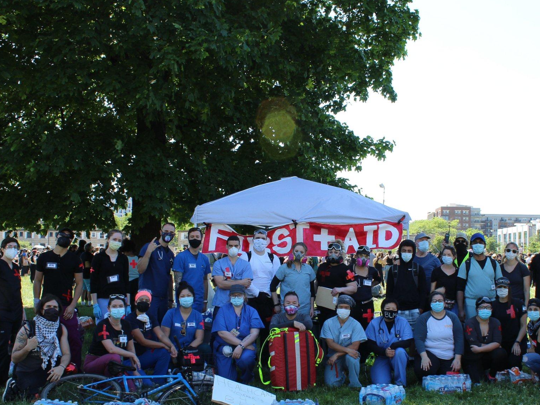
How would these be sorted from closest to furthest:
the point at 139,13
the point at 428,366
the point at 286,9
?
the point at 428,366 → the point at 139,13 → the point at 286,9

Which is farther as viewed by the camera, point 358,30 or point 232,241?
point 358,30

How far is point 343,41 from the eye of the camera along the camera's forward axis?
13.1m

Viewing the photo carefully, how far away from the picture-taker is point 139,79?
10830 mm

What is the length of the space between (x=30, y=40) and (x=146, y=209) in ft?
13.3

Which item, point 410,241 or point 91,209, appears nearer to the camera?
point 410,241

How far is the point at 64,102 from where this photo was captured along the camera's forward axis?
1137cm

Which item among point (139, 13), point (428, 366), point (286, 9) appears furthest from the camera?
point (286, 9)

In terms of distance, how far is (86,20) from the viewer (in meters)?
10.8

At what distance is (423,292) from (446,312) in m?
0.68

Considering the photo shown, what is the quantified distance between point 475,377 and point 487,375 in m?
0.31

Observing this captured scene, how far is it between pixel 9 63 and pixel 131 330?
6591 millimetres

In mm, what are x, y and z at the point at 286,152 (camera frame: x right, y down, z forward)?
(413, -1202, 13226)

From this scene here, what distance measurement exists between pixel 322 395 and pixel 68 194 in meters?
6.75

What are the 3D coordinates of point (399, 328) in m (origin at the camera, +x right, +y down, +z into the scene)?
(1.90, 1.85, 8.02)

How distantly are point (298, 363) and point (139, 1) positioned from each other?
22.2 ft

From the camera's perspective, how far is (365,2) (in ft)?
41.7

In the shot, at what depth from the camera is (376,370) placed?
7.74 m

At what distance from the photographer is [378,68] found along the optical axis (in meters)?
13.5

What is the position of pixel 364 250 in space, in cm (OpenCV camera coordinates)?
(149, 75, 857)

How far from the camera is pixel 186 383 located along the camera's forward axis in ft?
21.6

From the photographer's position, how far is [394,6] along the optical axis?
42.7 ft

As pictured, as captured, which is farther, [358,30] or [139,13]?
[358,30]
